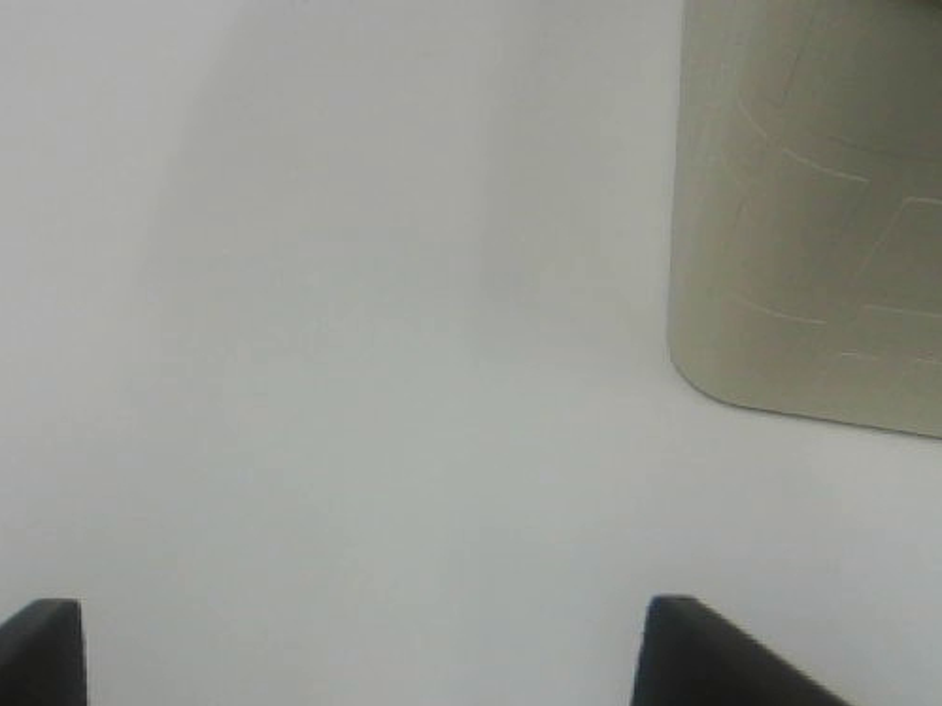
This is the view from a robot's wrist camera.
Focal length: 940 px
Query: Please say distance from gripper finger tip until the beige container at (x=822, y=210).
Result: 24.2 cm.
